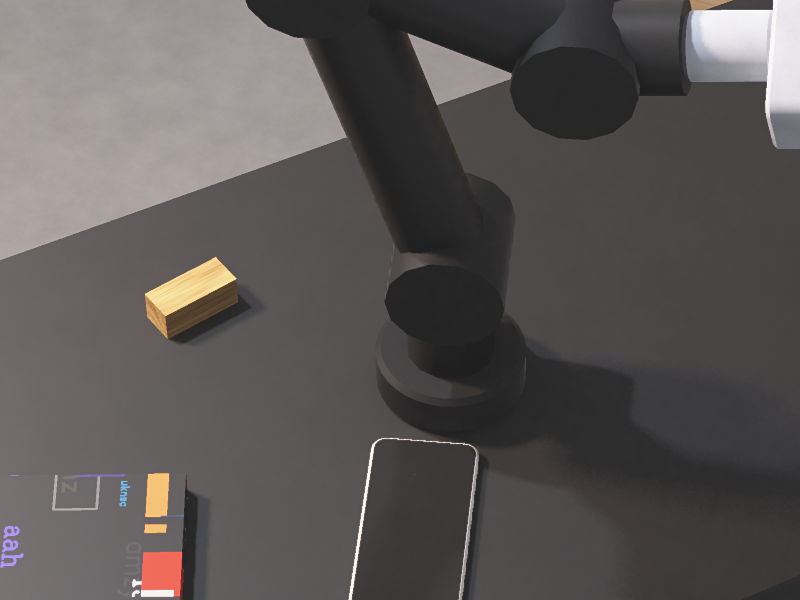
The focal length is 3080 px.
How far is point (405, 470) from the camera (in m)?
2.145
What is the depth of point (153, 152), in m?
3.654
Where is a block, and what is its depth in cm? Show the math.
Location: (191, 298)
Edge pixels: (150, 319), (232, 276)
Span in pixels = sqrt((232 - 150)**2 + (319 - 276)**2) = 93 px
Actual span ~ 6.8 cm
Depth = focal length * actual span / span in pixels = 3080 * 6.8 / 93 = 225.2 cm
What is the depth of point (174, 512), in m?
2.107
